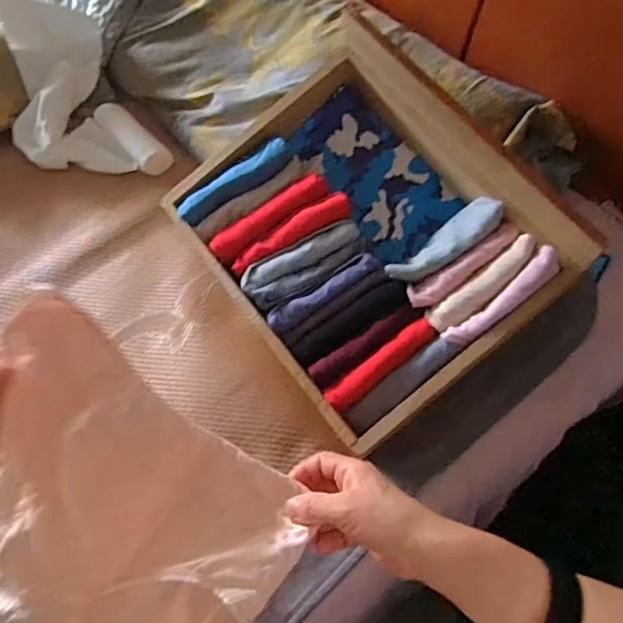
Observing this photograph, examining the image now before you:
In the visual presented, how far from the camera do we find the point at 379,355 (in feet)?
1.865

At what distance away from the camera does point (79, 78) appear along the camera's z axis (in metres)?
0.834

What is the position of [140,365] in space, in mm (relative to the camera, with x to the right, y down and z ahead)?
(-197, 62, 647)

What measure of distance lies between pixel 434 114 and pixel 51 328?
428 mm

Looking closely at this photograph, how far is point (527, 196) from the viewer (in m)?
0.548

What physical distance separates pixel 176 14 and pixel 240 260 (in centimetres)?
46.8

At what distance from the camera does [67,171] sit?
793 mm

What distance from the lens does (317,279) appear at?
0.607 meters

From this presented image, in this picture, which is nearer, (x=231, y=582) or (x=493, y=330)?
(x=231, y=582)

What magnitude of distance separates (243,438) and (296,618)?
0.179 m

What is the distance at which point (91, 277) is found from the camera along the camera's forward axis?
711 millimetres

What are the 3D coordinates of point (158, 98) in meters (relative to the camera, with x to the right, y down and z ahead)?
(-0.226, -0.315, 0.830)

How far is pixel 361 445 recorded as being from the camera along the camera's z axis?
55.7 cm

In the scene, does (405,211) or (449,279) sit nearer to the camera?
(449,279)

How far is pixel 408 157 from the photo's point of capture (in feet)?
2.258

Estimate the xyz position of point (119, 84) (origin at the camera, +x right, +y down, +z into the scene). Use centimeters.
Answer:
(-29.2, -34.7, 85.7)

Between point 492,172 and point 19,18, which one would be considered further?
point 19,18

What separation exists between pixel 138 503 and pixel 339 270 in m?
0.302

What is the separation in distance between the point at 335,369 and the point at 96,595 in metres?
0.287

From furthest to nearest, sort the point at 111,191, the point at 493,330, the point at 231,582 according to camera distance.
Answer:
1. the point at 111,191
2. the point at 493,330
3. the point at 231,582

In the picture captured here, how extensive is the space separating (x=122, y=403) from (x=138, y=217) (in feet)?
1.186

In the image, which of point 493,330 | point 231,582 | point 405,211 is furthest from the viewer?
point 405,211

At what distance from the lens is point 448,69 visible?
747 mm
